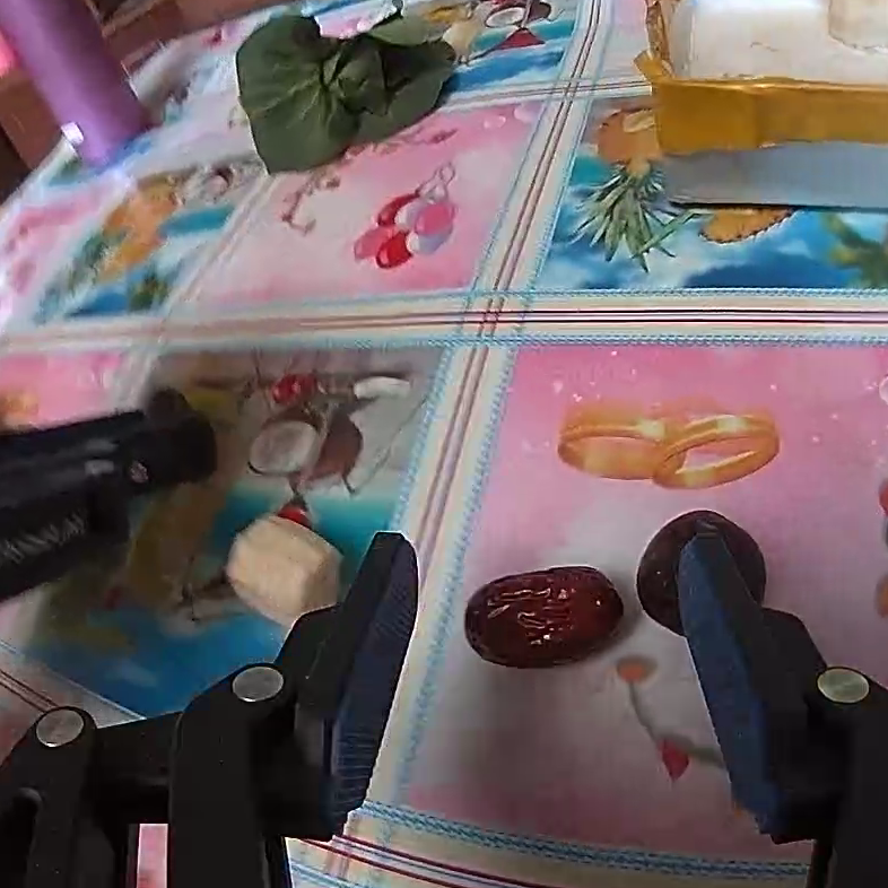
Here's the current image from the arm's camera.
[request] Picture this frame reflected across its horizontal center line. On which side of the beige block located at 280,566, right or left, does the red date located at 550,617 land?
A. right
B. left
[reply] A. right
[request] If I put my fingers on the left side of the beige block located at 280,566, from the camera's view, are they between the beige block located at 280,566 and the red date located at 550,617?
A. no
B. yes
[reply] A. no
